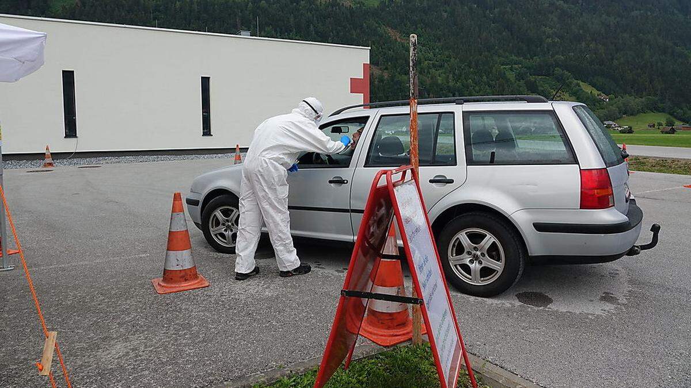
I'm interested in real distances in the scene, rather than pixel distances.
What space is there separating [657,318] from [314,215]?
10.3ft

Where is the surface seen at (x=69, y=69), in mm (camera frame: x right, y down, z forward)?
(-10830, -4889, 21250)

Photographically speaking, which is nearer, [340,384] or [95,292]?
[340,384]

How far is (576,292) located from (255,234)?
3.02 meters

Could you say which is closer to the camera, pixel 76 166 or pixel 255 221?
pixel 255 221

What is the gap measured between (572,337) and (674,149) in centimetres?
2623

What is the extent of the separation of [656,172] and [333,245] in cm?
1409

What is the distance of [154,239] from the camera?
7.12 metres

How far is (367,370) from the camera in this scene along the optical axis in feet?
10.8

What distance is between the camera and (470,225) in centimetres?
464

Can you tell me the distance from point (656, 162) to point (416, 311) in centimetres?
1798

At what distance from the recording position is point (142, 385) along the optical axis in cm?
318

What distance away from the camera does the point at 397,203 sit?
2.57m

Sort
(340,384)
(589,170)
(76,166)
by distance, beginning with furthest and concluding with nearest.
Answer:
(76,166)
(589,170)
(340,384)

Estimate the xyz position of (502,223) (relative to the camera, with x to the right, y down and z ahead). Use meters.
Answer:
(1.33, 0.25, 4.57)

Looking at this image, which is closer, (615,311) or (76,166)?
(615,311)

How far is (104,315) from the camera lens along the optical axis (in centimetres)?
431

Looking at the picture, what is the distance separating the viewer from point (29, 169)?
17.1 m

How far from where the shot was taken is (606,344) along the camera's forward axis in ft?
12.3

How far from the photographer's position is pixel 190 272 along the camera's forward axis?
198 inches

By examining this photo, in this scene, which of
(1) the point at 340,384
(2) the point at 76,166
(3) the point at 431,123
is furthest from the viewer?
(2) the point at 76,166

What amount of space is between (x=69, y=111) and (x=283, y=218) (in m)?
19.7

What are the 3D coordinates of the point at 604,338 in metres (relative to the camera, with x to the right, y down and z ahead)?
(1.85, 1.03, 3.86)
